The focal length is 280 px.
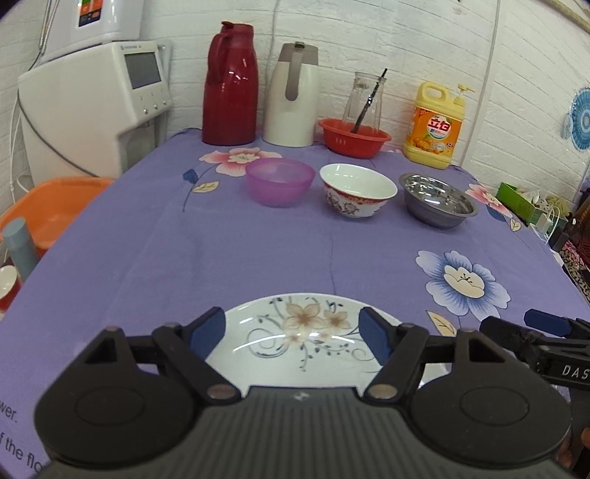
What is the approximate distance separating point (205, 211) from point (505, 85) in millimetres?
983

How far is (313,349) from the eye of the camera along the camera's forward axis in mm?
190

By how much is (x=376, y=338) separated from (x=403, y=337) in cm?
2.0

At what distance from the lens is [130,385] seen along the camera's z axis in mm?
53

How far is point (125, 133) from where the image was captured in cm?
52.1

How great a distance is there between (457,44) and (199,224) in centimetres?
86.2

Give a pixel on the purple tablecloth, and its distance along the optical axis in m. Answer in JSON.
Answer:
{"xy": [148, 258], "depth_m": 0.261}

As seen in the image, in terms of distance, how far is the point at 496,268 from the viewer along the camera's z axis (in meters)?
0.343

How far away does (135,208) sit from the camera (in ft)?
1.077

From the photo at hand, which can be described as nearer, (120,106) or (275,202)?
(275,202)

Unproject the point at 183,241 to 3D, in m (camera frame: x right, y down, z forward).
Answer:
(-0.138, -0.005, 0.292)

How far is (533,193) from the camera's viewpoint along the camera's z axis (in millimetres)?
752

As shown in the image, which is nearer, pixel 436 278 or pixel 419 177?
pixel 436 278

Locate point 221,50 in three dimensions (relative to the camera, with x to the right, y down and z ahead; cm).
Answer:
(-18.5, -43.3, 47.8)

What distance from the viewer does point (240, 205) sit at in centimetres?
37.0

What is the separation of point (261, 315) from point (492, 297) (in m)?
0.288

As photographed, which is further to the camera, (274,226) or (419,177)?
(419,177)

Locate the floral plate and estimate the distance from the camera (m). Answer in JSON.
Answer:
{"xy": [295, 343], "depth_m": 0.191}

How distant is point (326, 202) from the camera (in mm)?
415
